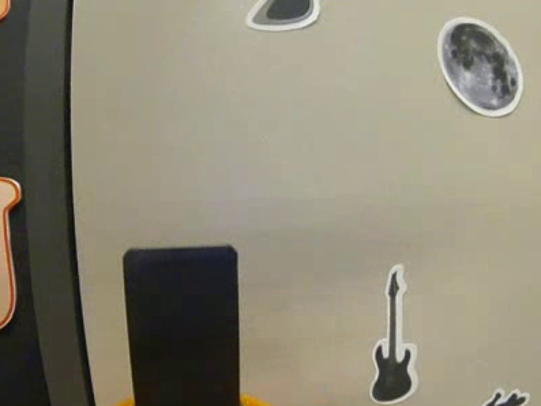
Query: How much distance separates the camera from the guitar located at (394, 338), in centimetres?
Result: 16.0 cm
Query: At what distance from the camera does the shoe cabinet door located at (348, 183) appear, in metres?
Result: 0.156 m
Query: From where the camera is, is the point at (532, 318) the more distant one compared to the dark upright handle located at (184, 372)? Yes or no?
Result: Yes
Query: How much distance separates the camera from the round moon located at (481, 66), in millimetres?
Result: 165 mm
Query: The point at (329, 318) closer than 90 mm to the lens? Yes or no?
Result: No
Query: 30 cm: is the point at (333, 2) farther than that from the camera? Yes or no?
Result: No
